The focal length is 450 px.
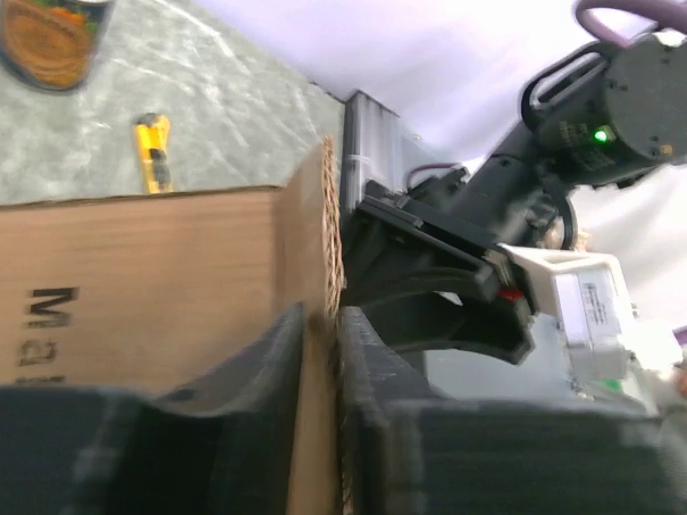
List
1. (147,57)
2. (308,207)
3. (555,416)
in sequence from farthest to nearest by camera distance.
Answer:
1. (147,57)
2. (308,207)
3. (555,416)

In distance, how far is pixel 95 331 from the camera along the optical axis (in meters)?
0.152

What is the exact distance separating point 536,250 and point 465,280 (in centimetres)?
4.1

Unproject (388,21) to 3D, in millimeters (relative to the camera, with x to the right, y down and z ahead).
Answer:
(66, -344, 646)

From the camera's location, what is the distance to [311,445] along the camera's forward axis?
116mm

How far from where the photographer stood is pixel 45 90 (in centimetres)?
39.0

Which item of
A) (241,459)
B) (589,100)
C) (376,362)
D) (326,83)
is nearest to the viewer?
(241,459)

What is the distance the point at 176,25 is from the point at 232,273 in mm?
496

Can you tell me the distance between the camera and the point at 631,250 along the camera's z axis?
40.19 inches

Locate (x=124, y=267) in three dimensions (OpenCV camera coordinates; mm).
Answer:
(-80, 4, 161)

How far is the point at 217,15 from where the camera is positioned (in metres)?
0.600

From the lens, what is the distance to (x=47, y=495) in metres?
0.029

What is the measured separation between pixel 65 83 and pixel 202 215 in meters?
0.319

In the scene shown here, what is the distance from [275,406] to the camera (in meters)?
0.082

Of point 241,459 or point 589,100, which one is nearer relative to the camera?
point 241,459

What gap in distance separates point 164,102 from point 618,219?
0.989 metres

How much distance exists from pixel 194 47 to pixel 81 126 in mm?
204

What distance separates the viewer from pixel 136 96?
0.457 meters

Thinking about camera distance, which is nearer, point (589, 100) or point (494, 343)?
point (589, 100)

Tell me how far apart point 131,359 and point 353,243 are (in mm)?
149

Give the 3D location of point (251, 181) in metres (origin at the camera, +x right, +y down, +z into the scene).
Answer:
(-0.106, -0.087, 0.510)

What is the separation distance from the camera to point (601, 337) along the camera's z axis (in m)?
0.186

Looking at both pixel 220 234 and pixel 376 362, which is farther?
pixel 220 234
